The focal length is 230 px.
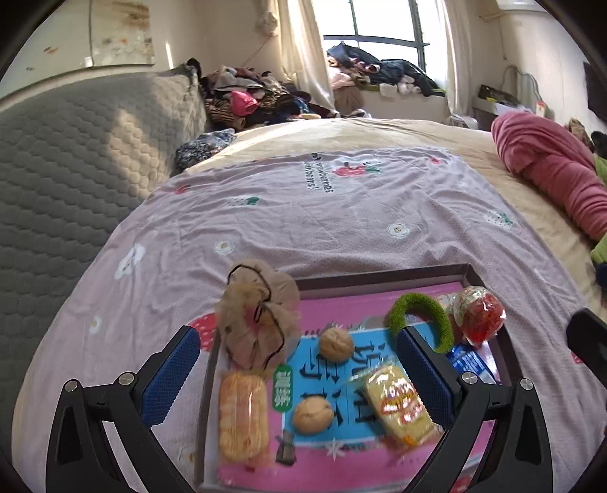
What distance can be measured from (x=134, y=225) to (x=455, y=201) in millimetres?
714

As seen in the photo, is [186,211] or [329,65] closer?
[186,211]

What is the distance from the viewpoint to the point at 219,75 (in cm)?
125.6

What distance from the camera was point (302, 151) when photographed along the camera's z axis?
715 mm

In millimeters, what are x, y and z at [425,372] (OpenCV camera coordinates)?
(50, 45, 76)

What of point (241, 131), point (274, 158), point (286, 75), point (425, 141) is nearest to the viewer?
point (274, 158)

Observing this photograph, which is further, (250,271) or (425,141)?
(425,141)

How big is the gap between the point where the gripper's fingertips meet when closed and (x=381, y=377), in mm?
99

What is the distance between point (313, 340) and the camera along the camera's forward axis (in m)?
0.234

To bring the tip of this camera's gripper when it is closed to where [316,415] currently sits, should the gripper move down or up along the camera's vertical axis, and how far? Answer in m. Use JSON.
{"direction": "down", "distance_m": 0.088}

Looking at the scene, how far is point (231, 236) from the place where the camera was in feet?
1.227

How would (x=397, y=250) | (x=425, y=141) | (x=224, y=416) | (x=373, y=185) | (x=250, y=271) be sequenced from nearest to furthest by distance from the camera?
1. (x=224, y=416)
2. (x=250, y=271)
3. (x=397, y=250)
4. (x=373, y=185)
5. (x=425, y=141)

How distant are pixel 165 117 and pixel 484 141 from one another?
154.6 centimetres

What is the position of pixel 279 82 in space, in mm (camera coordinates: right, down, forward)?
(-172, -1521, 1575)

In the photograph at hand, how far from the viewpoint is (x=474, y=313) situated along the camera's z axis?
0.178m

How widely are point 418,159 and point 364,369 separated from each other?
592 mm

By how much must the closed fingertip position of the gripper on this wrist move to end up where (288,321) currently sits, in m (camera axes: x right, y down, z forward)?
(-0.011, 0.022, 0.081)

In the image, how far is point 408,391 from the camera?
156 mm

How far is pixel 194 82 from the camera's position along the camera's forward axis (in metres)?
1.022

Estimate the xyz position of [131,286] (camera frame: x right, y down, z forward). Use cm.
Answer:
(-28.8, 4.5, 32.3)

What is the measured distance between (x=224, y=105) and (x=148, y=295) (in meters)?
1.443

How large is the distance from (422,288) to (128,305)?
16.73 inches

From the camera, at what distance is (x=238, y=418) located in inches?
6.11

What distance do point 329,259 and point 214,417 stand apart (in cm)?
22.7

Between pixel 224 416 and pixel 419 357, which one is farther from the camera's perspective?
pixel 224 416

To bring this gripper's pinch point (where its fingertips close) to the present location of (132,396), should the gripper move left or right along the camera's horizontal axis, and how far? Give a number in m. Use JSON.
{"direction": "left", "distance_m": 0.057}

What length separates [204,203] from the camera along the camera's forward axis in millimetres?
487
